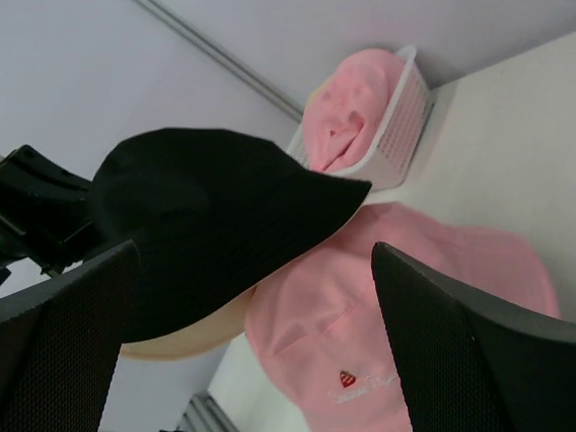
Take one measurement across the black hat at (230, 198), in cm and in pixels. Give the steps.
Actual size: about 12.1 cm
Edge pixels: (213, 129), (252, 285)
Size in the image = sqrt((252 - 213)^2 + (285 - 129)^2) = 161 px
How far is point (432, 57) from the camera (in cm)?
69.2
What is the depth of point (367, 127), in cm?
60.8
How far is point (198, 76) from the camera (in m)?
0.962
